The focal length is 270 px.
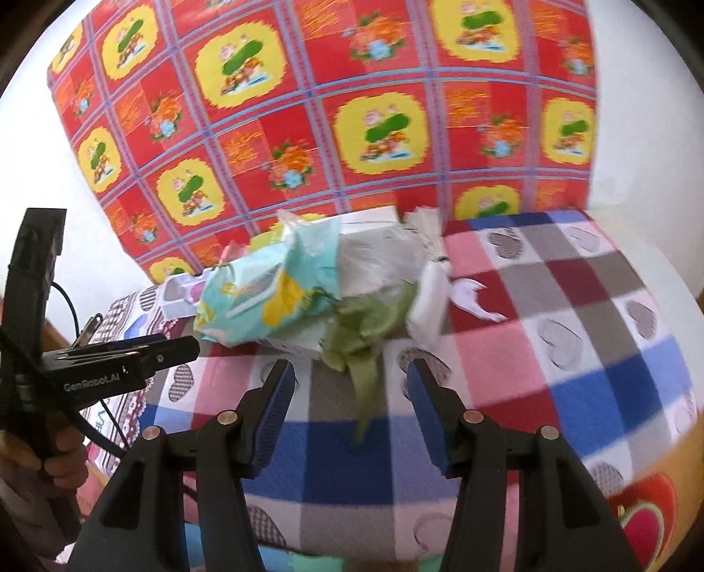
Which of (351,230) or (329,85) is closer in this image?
(329,85)

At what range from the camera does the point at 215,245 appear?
16.22 inches

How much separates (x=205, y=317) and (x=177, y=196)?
0.666 feet

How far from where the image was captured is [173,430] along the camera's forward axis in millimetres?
237

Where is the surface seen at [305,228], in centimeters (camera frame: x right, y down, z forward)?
(-5.0, -7.0, 27.5)

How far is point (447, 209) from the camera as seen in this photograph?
368 mm

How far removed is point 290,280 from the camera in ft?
0.789

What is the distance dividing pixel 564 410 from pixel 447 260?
0.662 ft

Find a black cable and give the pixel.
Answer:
(70, 304)

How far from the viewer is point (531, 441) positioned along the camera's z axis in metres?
0.063

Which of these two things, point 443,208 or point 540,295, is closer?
point 540,295

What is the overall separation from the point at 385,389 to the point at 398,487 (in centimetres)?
8.9

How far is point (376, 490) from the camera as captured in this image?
0.169 m

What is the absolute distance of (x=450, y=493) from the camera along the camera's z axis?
15.3cm

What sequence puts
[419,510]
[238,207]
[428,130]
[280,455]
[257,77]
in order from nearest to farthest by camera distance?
[419,510], [280,455], [257,77], [428,130], [238,207]

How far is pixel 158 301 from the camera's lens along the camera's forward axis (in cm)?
42.7

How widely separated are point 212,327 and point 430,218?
27.6cm

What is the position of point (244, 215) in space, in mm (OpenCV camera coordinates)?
(-163, -121, 374)
